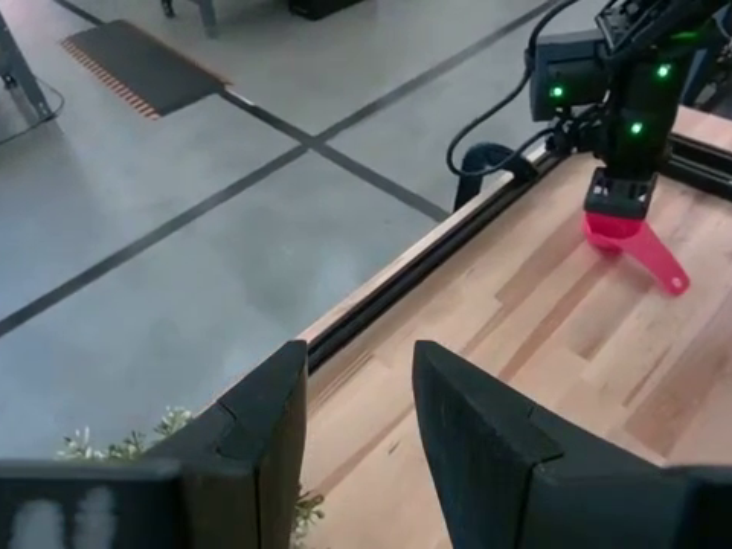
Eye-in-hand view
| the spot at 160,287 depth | 5.6 feet |
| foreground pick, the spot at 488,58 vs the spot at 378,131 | the spot at 378,131 |
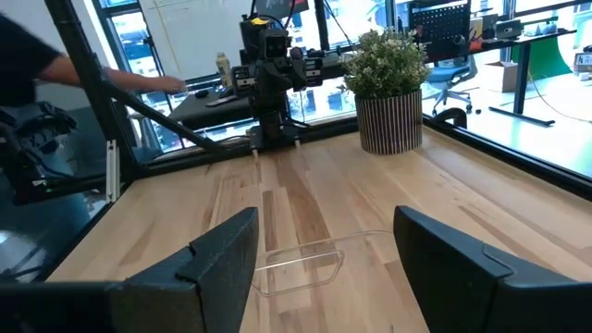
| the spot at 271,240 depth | 1.4 feet |
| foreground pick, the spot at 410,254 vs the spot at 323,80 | the spot at 410,254 |
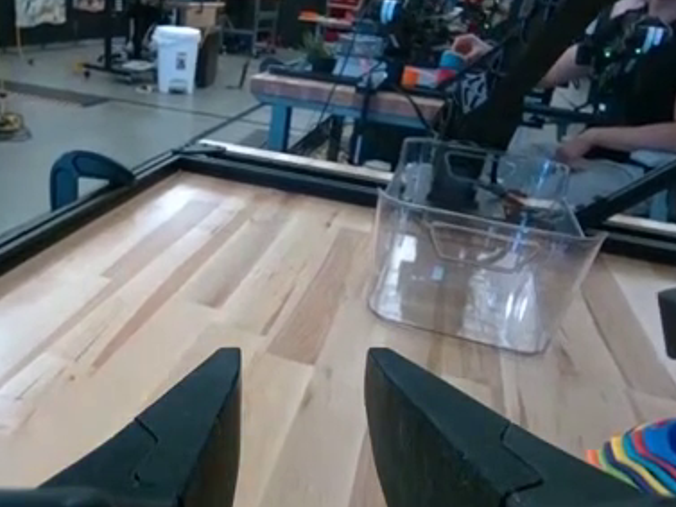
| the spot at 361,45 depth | 6.0 feet |
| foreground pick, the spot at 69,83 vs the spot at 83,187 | the spot at 83,187 |
